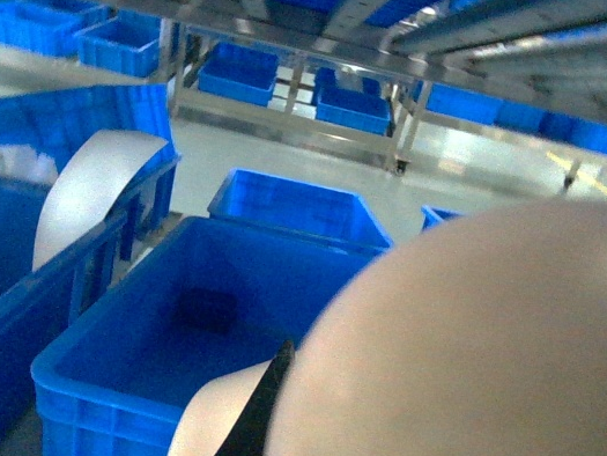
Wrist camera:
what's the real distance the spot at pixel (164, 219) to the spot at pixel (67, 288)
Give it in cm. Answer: 53 centimetres
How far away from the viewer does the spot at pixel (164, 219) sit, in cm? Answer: 99 centimetres
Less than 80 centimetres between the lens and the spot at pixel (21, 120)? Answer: Yes
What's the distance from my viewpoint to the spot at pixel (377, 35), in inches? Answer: 36 inches
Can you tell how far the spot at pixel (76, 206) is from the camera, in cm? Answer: 57 centimetres
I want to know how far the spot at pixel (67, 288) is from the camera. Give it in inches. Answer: 19 inches
